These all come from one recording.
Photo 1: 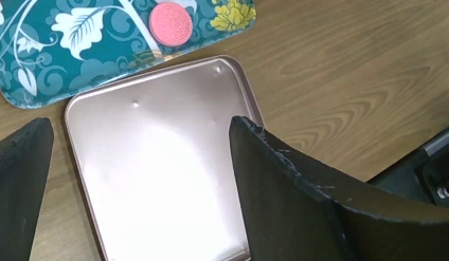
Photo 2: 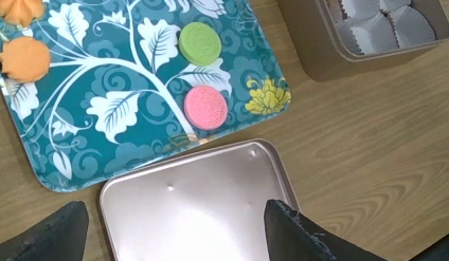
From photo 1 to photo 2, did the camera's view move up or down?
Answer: up
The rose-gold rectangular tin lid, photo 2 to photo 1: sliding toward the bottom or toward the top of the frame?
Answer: toward the top
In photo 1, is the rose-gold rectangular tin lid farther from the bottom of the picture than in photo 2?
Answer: yes
